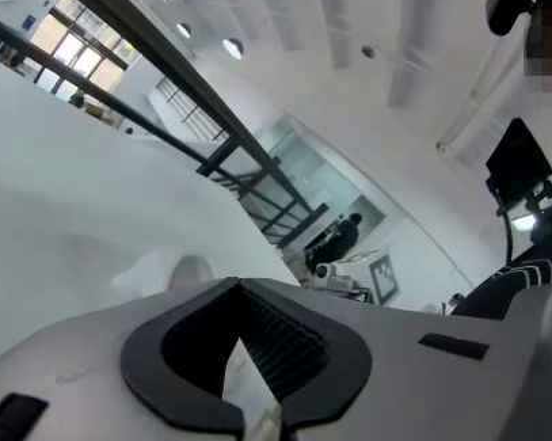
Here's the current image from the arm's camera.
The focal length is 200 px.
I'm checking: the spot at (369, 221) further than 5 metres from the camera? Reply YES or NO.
YES
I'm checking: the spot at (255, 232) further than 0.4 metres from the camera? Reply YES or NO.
YES
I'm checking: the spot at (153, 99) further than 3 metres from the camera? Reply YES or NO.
YES
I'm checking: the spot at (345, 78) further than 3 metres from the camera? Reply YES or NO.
YES
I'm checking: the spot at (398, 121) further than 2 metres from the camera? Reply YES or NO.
YES
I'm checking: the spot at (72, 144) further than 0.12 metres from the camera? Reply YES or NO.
YES
